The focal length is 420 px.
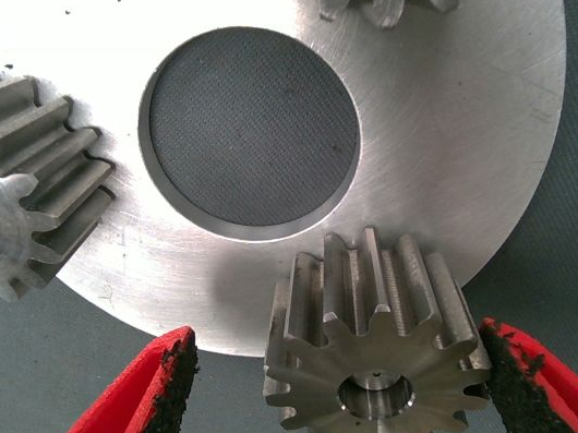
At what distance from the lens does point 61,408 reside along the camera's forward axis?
15.7cm

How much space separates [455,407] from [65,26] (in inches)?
4.41

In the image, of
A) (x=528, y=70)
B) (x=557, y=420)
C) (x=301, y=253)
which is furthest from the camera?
(x=301, y=253)

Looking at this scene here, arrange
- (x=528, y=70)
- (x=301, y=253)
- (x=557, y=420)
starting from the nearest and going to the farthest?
(x=557, y=420)
(x=528, y=70)
(x=301, y=253)

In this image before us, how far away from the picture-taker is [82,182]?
0.293 feet

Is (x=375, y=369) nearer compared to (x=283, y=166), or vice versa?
(x=375, y=369)

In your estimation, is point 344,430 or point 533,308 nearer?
point 344,430

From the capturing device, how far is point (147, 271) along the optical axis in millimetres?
115

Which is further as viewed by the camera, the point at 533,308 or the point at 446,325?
the point at 533,308

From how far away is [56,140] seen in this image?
88 millimetres

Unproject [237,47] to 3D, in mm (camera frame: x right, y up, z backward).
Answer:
(-11, 37, -92)

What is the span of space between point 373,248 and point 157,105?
2.34 inches

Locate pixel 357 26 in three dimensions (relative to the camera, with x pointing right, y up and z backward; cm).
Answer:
(1.4, 3.8, -8.4)

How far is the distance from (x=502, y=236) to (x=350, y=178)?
42mm

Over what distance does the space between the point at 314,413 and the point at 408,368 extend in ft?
0.078

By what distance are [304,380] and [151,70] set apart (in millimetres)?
72

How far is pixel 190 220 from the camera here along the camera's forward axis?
0.353ft

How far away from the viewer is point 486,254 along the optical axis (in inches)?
4.24

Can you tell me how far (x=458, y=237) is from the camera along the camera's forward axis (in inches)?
4.16

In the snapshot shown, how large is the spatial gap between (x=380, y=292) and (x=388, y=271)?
1.2 centimetres

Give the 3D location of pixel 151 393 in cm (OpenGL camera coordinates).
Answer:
(-2.4, -3.1, -7.2)

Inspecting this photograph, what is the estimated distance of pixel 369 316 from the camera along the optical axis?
78 millimetres

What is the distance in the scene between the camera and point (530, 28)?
0.270 ft
